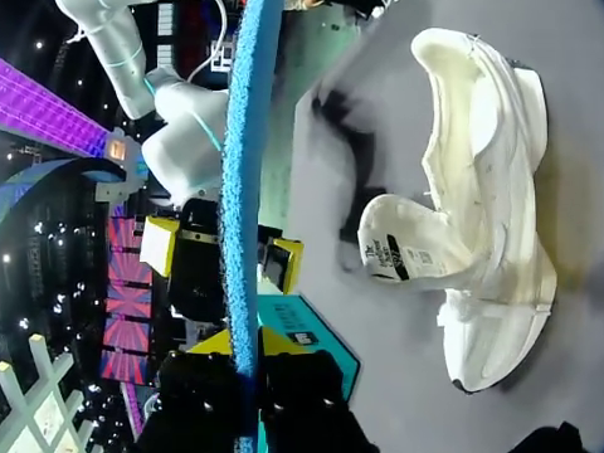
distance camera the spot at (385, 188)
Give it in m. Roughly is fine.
Approximately 0.4 m
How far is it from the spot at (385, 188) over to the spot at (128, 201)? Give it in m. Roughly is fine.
Approximately 6.9 m
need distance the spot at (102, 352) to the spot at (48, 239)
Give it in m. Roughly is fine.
Approximately 3.5 m
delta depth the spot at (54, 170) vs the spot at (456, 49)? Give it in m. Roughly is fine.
Approximately 3.1 m
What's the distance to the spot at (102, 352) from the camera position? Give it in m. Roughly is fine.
Approximately 5.1 m
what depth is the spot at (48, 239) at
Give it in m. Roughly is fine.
Approximately 3.7 m
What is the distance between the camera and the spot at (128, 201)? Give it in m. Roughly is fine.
Approximately 5.7 m
